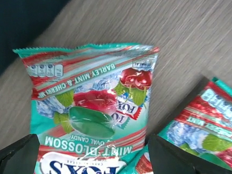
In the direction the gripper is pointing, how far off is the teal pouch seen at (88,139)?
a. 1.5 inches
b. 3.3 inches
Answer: a
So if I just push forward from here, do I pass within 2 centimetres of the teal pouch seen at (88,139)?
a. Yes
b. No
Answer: b
